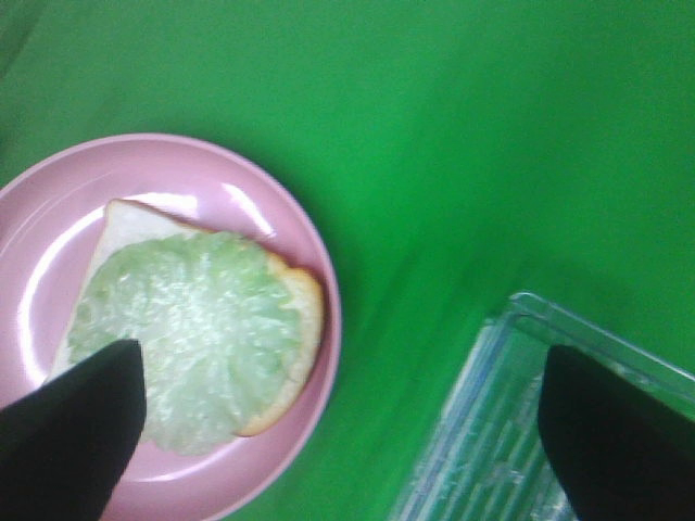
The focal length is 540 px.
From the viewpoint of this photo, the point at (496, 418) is 33.7 cm away.
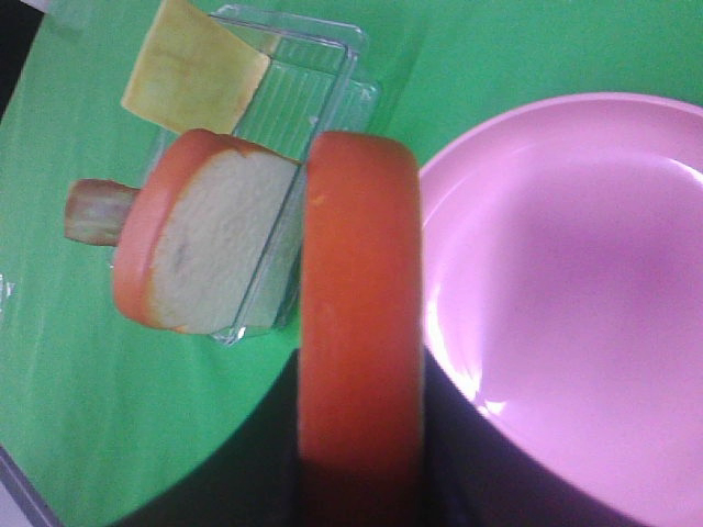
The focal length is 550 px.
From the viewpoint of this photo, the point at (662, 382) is 23.5 cm away.
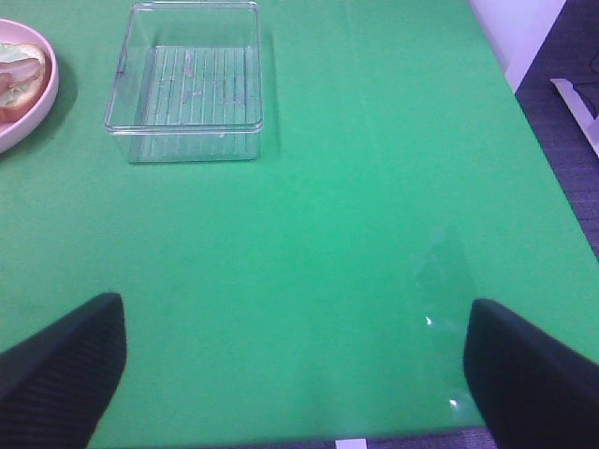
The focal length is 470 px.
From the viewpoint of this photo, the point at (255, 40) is 52.6 cm away.
